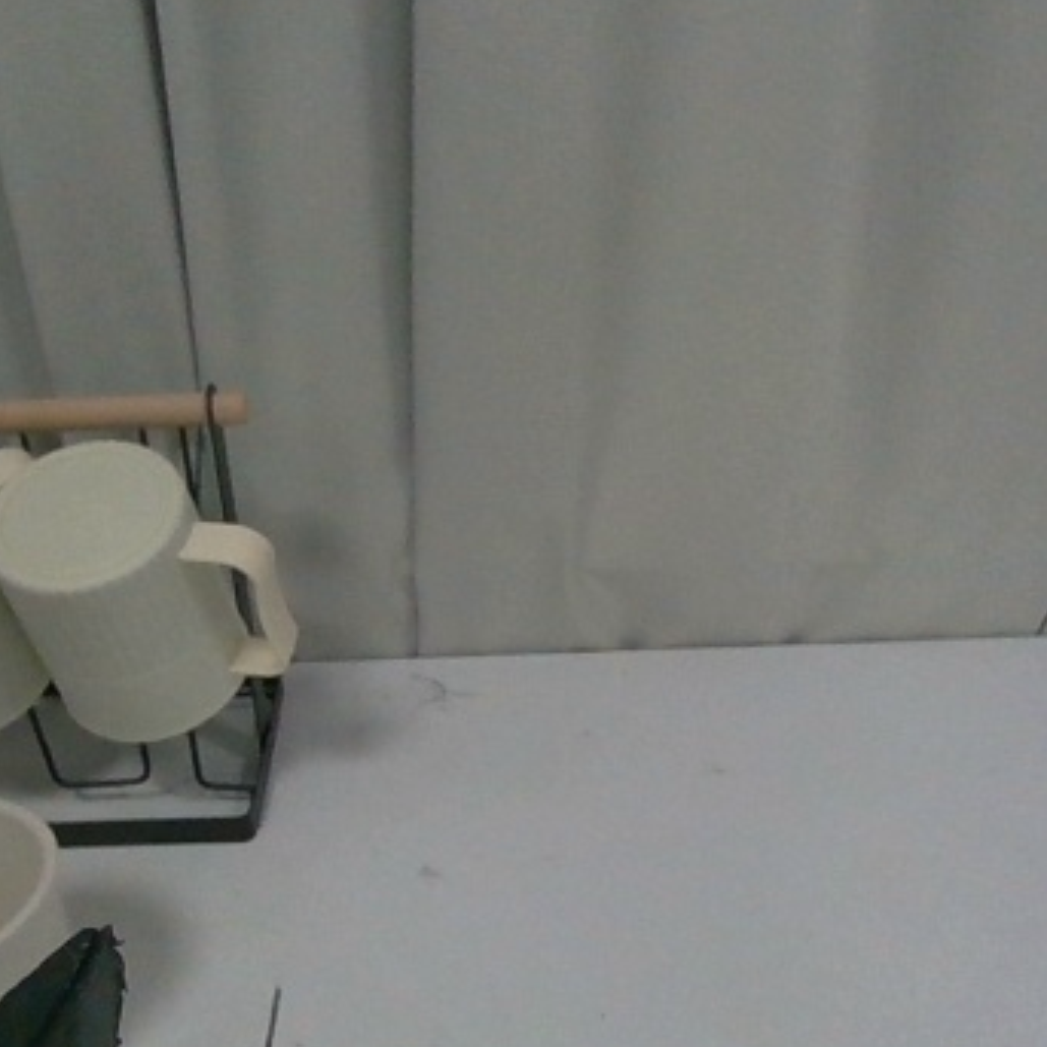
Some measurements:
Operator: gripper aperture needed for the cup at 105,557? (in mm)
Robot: Around 83 millimeters
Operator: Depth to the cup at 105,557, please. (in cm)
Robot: Around 42.2 centimeters
